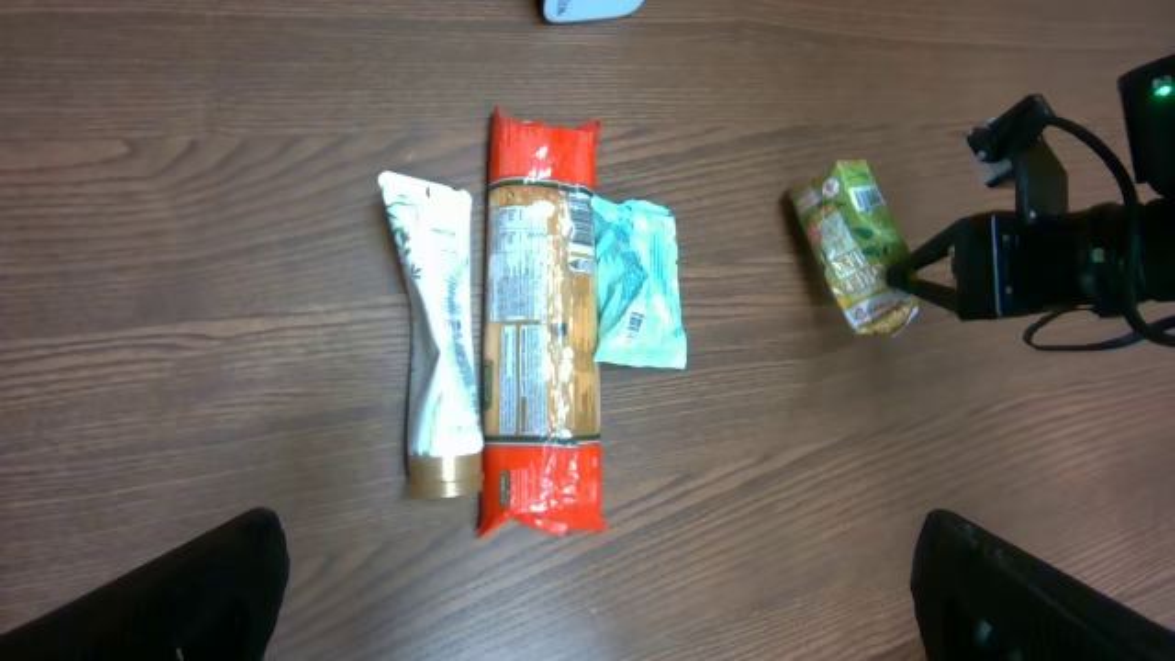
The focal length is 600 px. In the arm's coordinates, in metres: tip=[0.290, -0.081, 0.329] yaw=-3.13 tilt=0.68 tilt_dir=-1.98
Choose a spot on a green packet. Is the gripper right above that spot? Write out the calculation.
Green packet: pixel (850, 230)
Where the gripper would land: (438, 453)
Gap right in the picture ≈ 0.306 m
Gap up in the picture ≈ 0.172 m
Picture right, in the arm's axes = (cos(yaw), sin(yaw)) = (cos(-3.13), sin(-3.13)) = (-1.000, -0.012)
Picture up, in the arm's axes = (-sin(yaw), cos(yaw)) = (0.012, -1.000)
Move = gap right · picture right + gap up · picture up = 0.306 · (-1.000, -0.012) + 0.172 · (0.012, -1.000) = (-0.304, -0.176) m
Goal = tip + move = (0.290, -0.081) + (-0.304, -0.176) = (-0.014, -0.257) m
Distance to move = √((-0.304)² + (-0.176)²) = 0.351 m
Lined up (within 0.02 m)? 0.351 ≥ 0.02, so no
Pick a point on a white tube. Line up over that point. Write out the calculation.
White tube: pixel (430, 210)
Where the gripper would land: (438, 453)
Gap right in the picture ≈ -0.012 m
Gap up in the picture ≈ 0.160 m
Picture right, in the arm's axes = (cos(yaw), sin(yaw)) = (cos(-3.13), sin(-3.13)) = (-1.000, -0.012)
Picture up, in the arm's axes = (-sin(yaw), cos(yaw)) = (0.012, -1.000)
Move = gap right · picture right + gap up · picture up = -0.012 · (-1.000, -0.012) + 0.160 · (0.012, -1.000) = (0.014, -0.160) m
Goal = tip + move = (0.290, -0.081) + (0.014, -0.160) = (0.304, -0.241) m
Distance to move = √(0.014² + (-0.160)²) = 0.161 m
Lined up already (within 0.02 m)? 0.161 ≥ 0.02, so no
